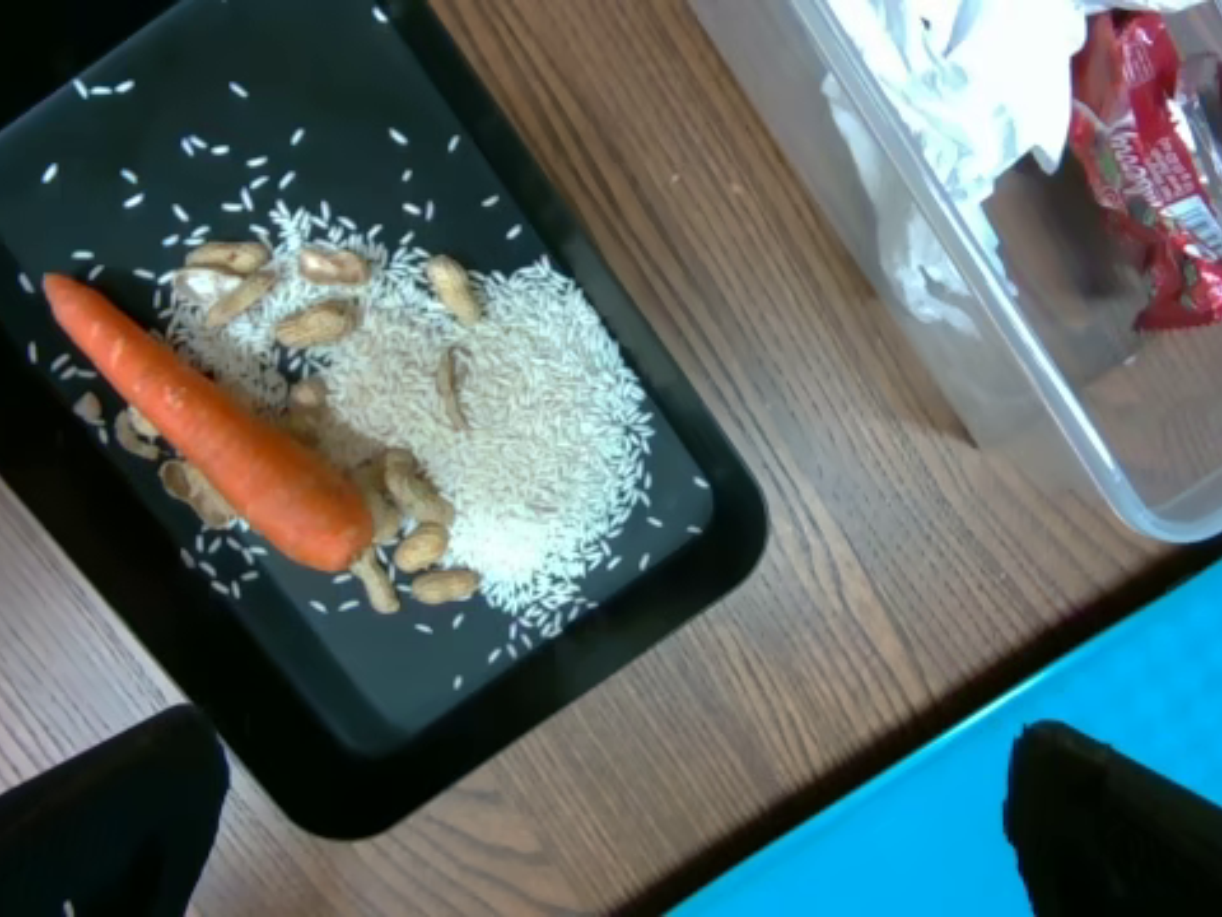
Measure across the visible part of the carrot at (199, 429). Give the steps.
True span ≈ 12.2 cm
Edge pixels: (62, 327), (360, 549)
Apparent span = √((360 − 62)² + (549 − 327)²) = 372 px
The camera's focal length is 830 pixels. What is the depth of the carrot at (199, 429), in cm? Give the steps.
Distance from the camera = focal length × true span / apparent span = 830 × 12.2 / 372 = 27.2 cm
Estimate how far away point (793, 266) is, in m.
0.30
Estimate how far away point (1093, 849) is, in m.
0.08
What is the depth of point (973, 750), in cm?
32.3
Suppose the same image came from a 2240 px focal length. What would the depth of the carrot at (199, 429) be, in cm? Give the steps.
Distance from the camera = focal length × true span / apparent span = 2240 × 12.2 / 372 = 73.5 cm
